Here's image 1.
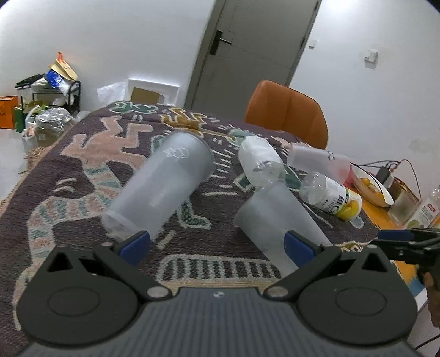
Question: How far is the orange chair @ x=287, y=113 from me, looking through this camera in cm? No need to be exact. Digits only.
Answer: 89

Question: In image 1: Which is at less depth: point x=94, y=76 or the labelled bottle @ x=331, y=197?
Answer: labelled bottle @ x=331, y=197

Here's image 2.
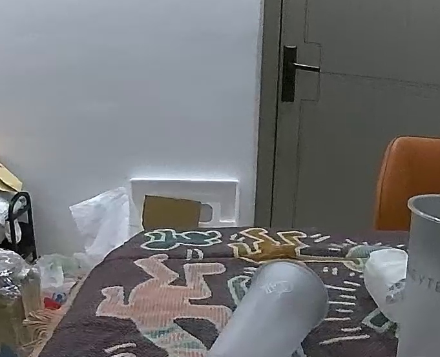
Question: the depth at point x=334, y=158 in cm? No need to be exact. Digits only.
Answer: 198

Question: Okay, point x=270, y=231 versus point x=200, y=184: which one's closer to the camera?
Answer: point x=270, y=231

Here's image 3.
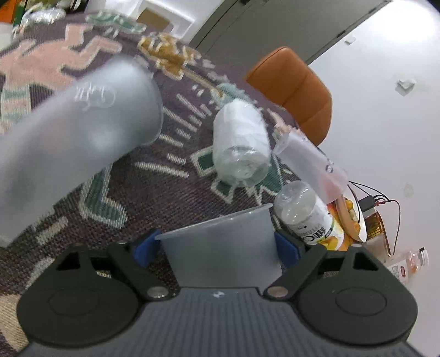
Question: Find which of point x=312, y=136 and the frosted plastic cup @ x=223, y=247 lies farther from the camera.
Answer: point x=312, y=136

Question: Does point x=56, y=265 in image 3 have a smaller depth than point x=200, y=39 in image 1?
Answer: yes

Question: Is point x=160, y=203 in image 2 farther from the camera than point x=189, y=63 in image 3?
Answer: yes

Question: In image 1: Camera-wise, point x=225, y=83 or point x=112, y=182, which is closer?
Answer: point x=112, y=182

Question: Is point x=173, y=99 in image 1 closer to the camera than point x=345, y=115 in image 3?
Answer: no

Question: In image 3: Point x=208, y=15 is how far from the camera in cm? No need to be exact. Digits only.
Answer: 112

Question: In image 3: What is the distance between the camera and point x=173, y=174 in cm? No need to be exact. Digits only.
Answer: 21

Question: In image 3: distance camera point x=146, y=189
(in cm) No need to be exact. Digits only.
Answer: 18

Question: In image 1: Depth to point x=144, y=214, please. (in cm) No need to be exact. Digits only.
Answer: 19

